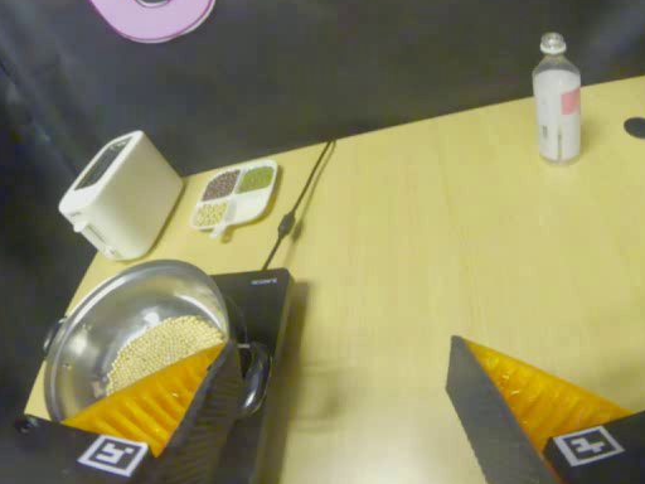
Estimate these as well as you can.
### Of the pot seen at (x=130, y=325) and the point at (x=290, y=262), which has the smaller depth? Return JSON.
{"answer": "pot seen at (x=130, y=325)"}

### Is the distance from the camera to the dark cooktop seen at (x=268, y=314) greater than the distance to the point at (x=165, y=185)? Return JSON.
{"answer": false}

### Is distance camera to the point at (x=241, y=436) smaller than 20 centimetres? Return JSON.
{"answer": false}

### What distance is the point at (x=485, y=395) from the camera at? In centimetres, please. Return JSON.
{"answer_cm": 11.4}

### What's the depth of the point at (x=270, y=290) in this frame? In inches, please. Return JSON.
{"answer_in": 18.7}

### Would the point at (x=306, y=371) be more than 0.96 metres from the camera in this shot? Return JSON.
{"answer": false}

